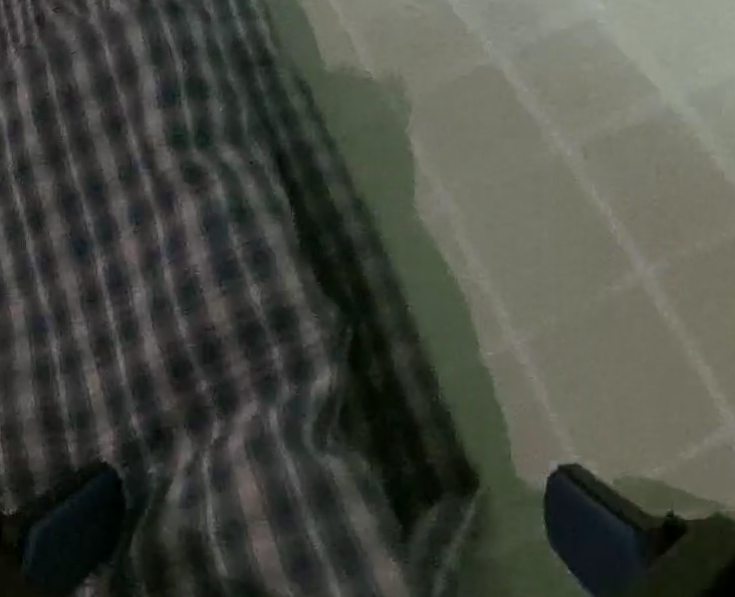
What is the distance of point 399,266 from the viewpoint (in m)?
0.191

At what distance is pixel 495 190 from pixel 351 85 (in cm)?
6.4

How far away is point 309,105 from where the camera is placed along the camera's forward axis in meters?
0.223

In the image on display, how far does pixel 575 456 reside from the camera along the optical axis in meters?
0.154

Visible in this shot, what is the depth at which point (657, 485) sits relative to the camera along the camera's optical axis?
0.145 metres

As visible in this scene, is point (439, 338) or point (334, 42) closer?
point (439, 338)

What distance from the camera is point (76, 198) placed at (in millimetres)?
207

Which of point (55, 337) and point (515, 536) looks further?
point (55, 337)

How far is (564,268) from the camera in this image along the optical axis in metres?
0.174

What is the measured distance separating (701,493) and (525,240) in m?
0.075

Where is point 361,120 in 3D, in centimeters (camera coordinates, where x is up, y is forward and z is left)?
(5.2, 21.7, 0.1)

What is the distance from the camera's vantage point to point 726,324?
15.4 centimetres

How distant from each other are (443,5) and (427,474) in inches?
5.85

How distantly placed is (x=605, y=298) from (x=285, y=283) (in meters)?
0.075

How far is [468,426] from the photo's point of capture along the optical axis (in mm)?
166

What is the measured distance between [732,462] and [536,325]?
0.055 metres

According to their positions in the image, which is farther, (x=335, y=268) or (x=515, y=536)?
(x=335, y=268)

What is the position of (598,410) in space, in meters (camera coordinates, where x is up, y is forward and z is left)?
(-0.025, 0.157, -0.051)

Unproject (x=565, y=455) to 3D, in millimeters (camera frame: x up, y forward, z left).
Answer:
(-34, 155, -43)

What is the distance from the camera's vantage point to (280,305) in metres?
0.173

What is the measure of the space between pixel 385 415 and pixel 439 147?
7.7 centimetres
